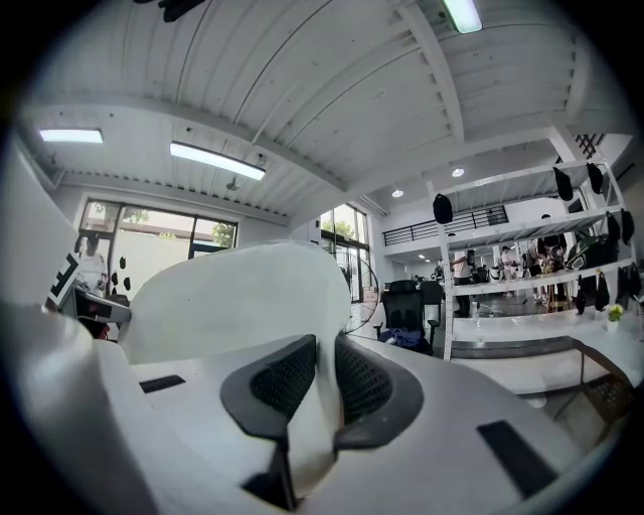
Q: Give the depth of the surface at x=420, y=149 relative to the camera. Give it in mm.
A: 1766 mm.
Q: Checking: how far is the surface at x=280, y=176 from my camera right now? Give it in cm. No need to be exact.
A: 245 cm.
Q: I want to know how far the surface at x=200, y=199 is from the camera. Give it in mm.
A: 2527 mm.
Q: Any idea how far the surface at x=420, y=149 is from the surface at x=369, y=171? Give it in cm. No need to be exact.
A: 90 cm.
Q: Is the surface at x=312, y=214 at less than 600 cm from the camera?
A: Yep.
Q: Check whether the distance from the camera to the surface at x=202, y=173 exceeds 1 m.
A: Yep.
